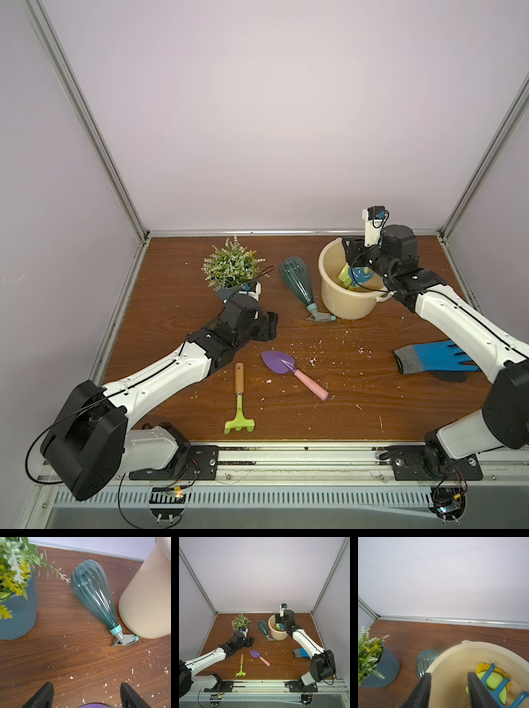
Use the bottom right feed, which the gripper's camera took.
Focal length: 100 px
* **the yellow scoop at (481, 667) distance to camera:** 7.8 inches.
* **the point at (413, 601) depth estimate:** 18.8 inches.
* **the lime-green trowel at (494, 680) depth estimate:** 6.6 inches.
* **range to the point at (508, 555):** 10.3 inches.
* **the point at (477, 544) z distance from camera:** 10.3 inches.
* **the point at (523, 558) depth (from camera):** 10.1 inches.
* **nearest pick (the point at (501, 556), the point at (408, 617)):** The point at (501, 556).
